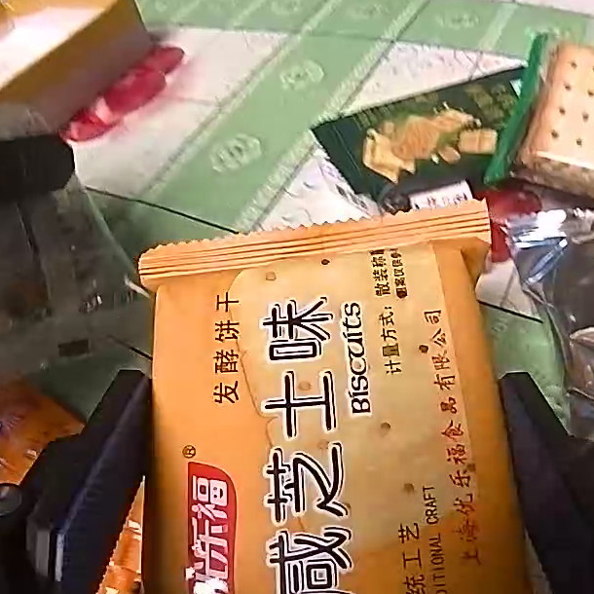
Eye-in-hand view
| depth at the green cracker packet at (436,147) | 0.197m |
